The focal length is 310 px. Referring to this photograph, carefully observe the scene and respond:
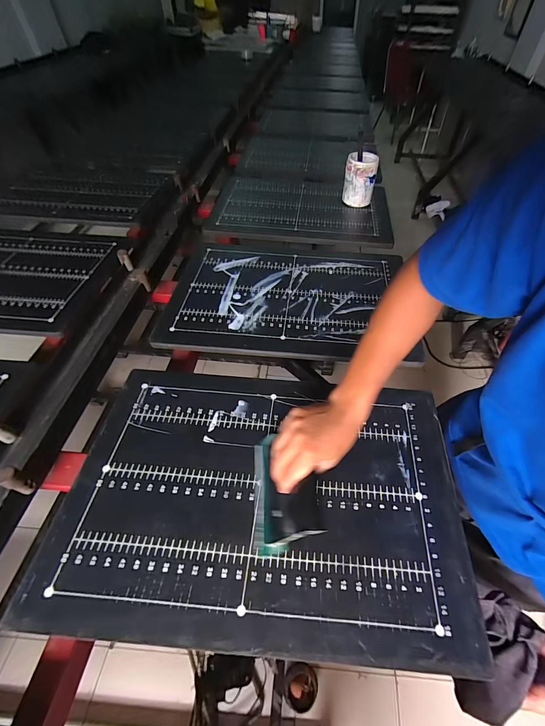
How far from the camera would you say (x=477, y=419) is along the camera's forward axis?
46.5cm

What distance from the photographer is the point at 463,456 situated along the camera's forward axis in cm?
50.1

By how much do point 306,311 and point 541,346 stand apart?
1.729ft

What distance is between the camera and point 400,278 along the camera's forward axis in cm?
40.8

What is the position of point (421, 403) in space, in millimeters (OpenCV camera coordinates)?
(289, 75, 560)

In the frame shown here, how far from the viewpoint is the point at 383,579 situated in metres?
0.405

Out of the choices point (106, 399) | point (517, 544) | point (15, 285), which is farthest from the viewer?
point (106, 399)

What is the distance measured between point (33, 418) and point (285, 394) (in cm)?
45.3

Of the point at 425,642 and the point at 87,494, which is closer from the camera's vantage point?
the point at 425,642

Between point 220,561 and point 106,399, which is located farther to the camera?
point 106,399

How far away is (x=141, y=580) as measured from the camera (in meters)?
0.427

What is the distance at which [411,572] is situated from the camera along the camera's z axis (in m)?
0.406

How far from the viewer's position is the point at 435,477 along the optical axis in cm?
48.0

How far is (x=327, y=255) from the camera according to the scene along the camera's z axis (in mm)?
902

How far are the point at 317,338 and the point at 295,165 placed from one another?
1.077 m

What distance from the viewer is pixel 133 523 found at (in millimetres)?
471

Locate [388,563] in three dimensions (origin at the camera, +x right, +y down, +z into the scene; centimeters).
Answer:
(16.5, 27.7, 41.5)

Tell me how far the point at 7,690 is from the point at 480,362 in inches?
96.41

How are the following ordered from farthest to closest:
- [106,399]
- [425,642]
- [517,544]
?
[106,399] > [517,544] > [425,642]

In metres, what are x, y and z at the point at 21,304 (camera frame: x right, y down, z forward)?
(-0.600, -0.147, 0.807)

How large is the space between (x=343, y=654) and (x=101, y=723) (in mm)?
1111

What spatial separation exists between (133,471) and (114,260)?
26.10 inches
